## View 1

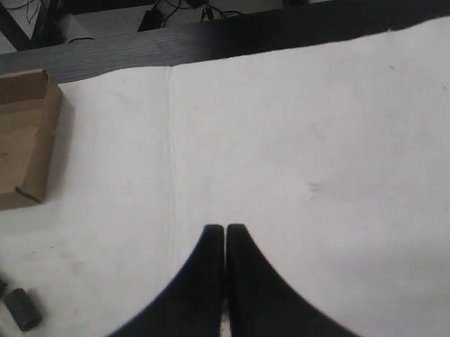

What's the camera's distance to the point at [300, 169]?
343 millimeters.
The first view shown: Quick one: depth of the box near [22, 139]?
413 millimeters.
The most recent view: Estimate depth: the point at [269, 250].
313 millimeters.
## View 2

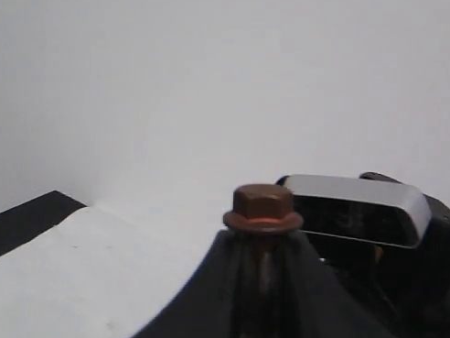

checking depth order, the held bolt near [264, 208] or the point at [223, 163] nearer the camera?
The held bolt near [264, 208].
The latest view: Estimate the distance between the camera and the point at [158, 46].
619 millimeters.
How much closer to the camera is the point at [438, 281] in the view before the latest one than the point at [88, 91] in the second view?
397 millimeters.
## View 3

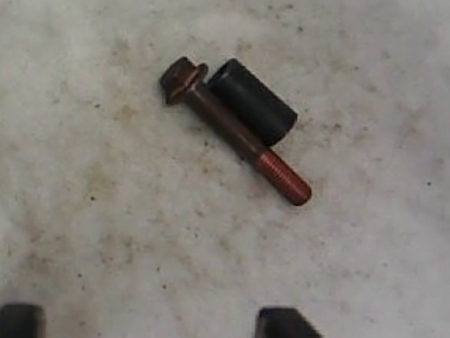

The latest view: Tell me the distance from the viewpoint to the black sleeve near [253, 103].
292 millimeters.
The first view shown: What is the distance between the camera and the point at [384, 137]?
344 millimeters.
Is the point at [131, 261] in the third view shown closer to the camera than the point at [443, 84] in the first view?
Yep.
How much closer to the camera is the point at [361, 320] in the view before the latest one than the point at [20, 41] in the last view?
186 millimeters.
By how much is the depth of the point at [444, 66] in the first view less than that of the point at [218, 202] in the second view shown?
319 millimeters.
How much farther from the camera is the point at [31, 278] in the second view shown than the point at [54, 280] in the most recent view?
385 millimeters.
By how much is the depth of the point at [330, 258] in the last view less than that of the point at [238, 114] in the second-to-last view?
310 millimeters.
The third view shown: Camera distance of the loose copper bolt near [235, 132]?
290 millimeters.
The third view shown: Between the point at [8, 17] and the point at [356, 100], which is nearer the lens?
The point at [8, 17].
